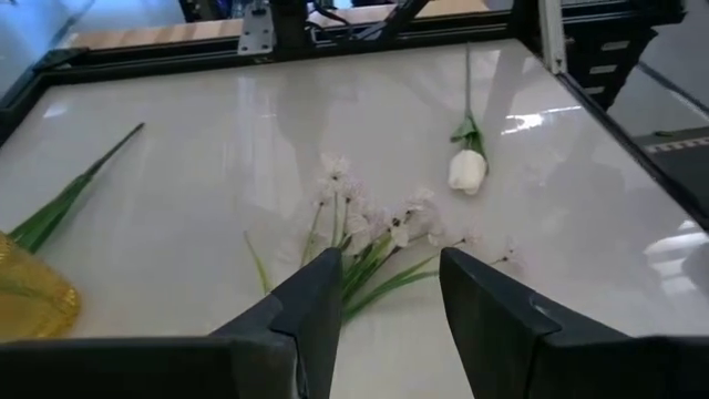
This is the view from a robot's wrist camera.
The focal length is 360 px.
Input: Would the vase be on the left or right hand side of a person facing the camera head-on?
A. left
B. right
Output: B. right
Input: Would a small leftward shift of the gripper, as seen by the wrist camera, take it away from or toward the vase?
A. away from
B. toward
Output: B. toward
